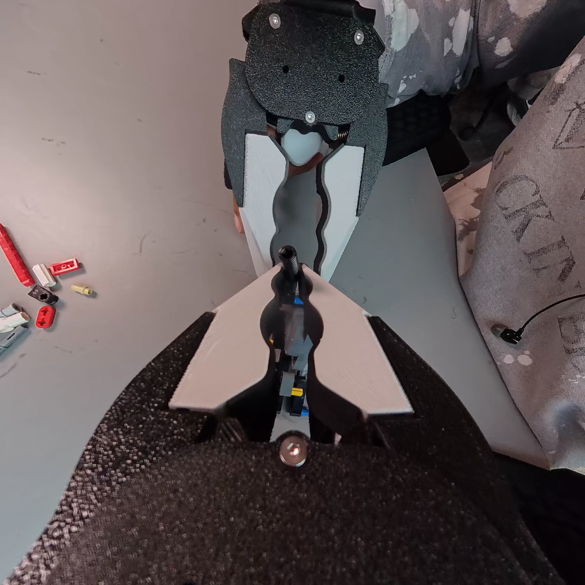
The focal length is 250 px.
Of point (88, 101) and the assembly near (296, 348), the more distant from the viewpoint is point (88, 101).
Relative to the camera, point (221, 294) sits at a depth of 20.4 cm.
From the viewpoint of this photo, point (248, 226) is 15.8 cm away.
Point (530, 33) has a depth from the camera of 22.9 cm.
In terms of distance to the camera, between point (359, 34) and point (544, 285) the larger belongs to point (544, 285).
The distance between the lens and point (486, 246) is 23.1 cm.
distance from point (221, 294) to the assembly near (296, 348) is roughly 8.4 cm
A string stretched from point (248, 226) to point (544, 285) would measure 24.2 cm.
